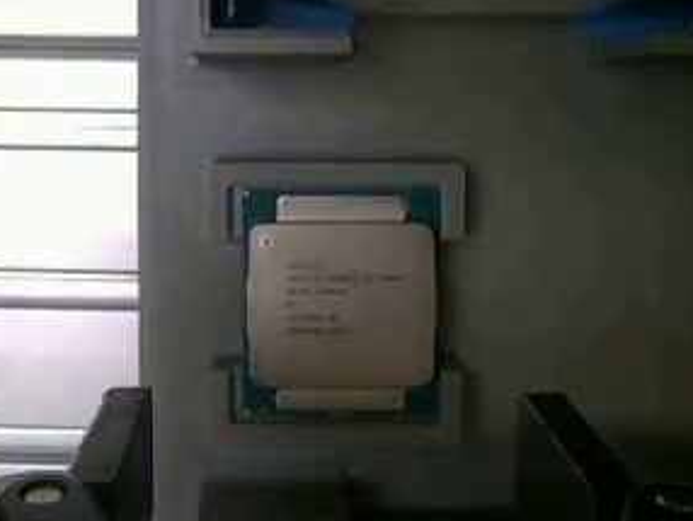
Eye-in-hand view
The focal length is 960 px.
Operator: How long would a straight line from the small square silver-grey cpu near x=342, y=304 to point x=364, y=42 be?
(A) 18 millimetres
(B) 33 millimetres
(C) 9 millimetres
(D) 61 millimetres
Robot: (D) 61 millimetres
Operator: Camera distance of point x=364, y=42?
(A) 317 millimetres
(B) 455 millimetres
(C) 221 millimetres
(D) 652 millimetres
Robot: (C) 221 millimetres
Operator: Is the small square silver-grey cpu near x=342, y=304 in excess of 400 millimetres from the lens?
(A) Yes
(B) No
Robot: (B) No
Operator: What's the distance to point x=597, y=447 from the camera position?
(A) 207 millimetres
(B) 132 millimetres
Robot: (B) 132 millimetres
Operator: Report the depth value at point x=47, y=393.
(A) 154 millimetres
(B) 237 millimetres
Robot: (B) 237 millimetres
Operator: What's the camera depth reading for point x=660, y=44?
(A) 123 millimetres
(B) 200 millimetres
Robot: (B) 200 millimetres
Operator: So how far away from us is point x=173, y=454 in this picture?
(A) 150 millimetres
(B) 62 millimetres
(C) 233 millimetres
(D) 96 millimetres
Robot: (C) 233 millimetres
